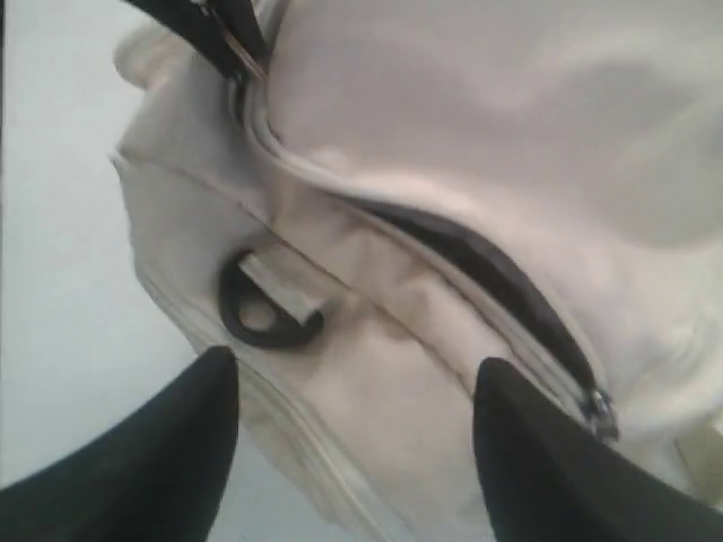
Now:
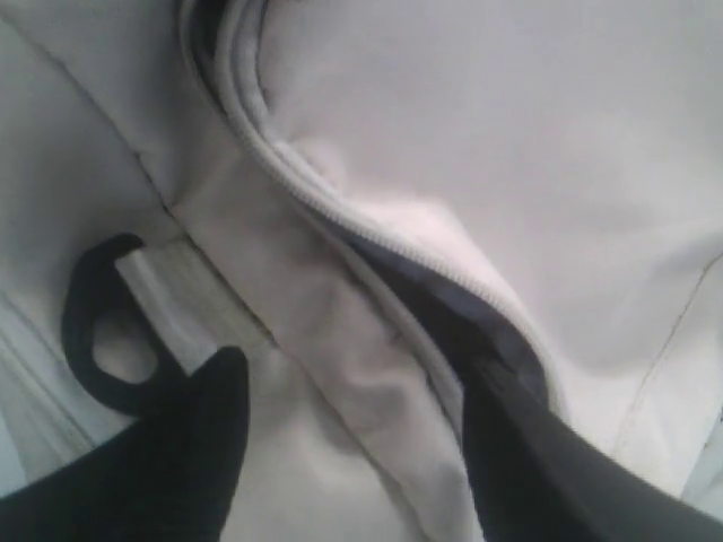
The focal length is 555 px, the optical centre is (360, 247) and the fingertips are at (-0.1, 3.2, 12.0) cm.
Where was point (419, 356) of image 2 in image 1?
[433, 266]
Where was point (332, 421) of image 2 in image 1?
[390, 324]
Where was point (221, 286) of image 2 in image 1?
[308, 263]
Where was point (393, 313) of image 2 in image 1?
[405, 243]
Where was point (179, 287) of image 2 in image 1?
[279, 269]
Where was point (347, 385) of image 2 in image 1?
[389, 296]
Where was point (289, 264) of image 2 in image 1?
[340, 236]
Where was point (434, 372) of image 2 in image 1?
[445, 272]
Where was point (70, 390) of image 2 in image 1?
[233, 343]
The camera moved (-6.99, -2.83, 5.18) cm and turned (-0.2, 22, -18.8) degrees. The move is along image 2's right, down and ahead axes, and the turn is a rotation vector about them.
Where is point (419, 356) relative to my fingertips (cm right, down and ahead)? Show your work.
In image 1: (433, 266)
Lens distortion: small
Without the rotation = (433, 266) rotated by (0.2, -22, 18.8) degrees = (210, 252)
Shift in x = 210 - 419 = -209 px
Pixels from centre = 210 - 360 = -150 px
Depth = (focal length * move right - pixels from centre * move ahead) / shift = (555 * (-6.99) - (-150) * 5.18) / (-209) = (-3879.45 - (-777)) / (-209) = -3102.45 / (-209) = 14.8 cm
Right of the camera = (x - centre x) * depth / focal length = (419 - 360) * 14.8 / 555 = 1.6 cm
Down from the camera = (y - centre y) * depth / focal length = (356 - 247) * 14.8 / 555 = 2.9 cm
From the fingertips = (right, down, depth) - fingertips = (1.6, 2.9, 14.8) - (-0.1, 3.2, 12.0) = (1.7, -0.3, 2.8) cm
Between the fingers? no
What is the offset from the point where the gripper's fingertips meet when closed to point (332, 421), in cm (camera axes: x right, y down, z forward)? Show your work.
In image 1: (390, 324)
Lens distortion: small
Without the rotation = (390, 324) rotated by (0.2, -22, 18.8) degrees = (145, 296)
Shift in x = 145 - 332 = -187 px
Pixels from centre = 145 - 360 = -215 px
Depth = (focal length * move right - pixels from centre * move ahead) / shift = (555 * (-6.99) - (-215) * 5.18) / (-187) = (-3879.45 - (-1113.7)) / (-187) = -2765.75 / (-187) = 14.8 cm
Right of the camera = (x - centre x) * depth / focal length = (332 - 360) * 14.8 / 555 = -0.7 cm
Down from the camera = (y - centre y) * depth / focal length = (421 - 247) * 14.8 / 555 = 4.6 cm
From the fingertips = (right, down, depth) - fingertips = (-0.7, 4.6, 14.8) - (-0.1, 3.2, 12.0) = (-0.6, 1.4, 2.8) cm
Between the fingers? no
